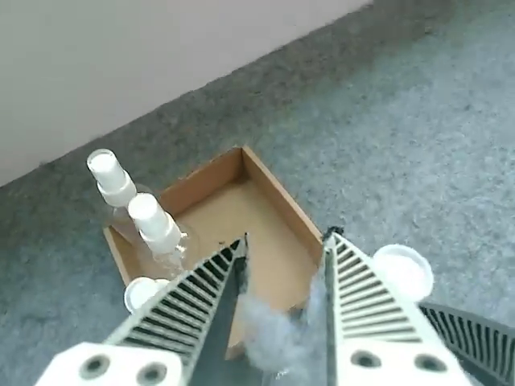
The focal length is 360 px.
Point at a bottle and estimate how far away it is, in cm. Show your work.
Position in the image: (162, 235)
Edges: (146, 243), (174, 221)
Span in the image = √((174 - 146)² + (243 - 221)²) = 36 px
True span ≈ 2.2 cm
Distance = focal length × true span / span in the image = 360 × 2.2 / 36 = 22.0 cm
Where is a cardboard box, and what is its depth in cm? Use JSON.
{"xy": [231, 197], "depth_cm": 37.6}
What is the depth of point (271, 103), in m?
0.444
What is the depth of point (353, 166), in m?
0.377
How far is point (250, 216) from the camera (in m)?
0.361
